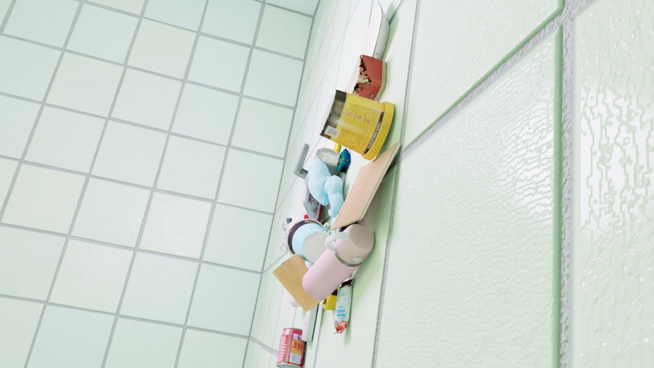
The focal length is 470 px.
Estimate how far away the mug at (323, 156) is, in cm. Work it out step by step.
Opposite edges: (293, 171), (339, 171)
Physical size parallel to the image plane ≈ 12.5 cm
Size in the image = 339 − 293 = 46 px
Depth = focal length × physical size / size in the image = 470 × 12.5 / 46 = 127.7 cm
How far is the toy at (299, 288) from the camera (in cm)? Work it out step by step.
Opposite edges: (298, 262), (307, 311)
Physical size parallel to the image plane ≈ 13.9 cm
Size in the image = √((307 − 298)² + (311 − 262)²) = 50 px
Depth = focal length × physical size / size in the image = 470 × 13.9 / 50 = 130.7 cm
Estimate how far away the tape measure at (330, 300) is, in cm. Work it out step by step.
Opposite edges: (338, 286), (334, 309)
Physical size parallel to the image plane ≈ 5.0 cm
Size in the image = √((338 − 334)² + (309 − 286)²) = 23 px
Depth = focal length × physical size / size in the image = 470 × 5.0 / 23 = 102.2 cm
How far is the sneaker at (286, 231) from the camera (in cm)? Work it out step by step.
Opposite edges: (300, 211), (282, 251)
Physical size parallel to the image plane ≈ 13.4 cm
Size in the image = √((300 − 282)² + (251 − 211)²) = 44 px
Depth = focal length × physical size / size in the image = 470 × 13.4 / 44 = 143.1 cm
